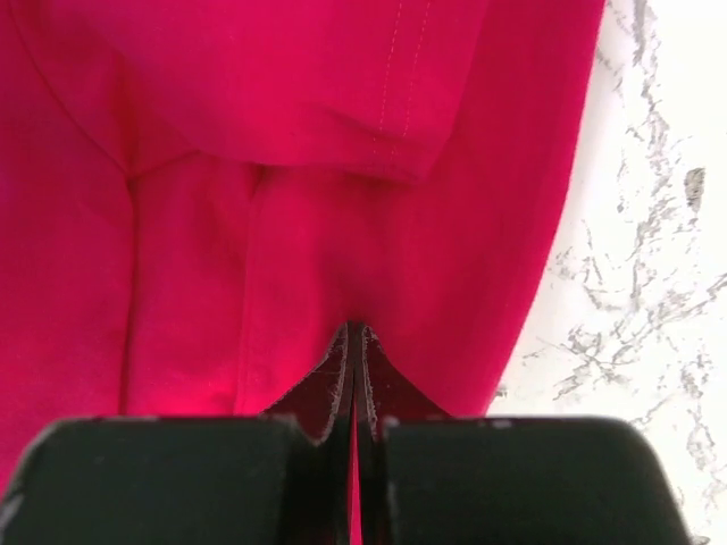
Pixel (42, 385) is at a depth of 147 mm.
For pixel (543, 195) versus pixel (529, 439), closer to the camera is pixel (529, 439).
The distance from the camera to pixel (444, 320) is 150 mm.
From the viewpoint of this photo, pixel (67, 361) is 146 mm away.
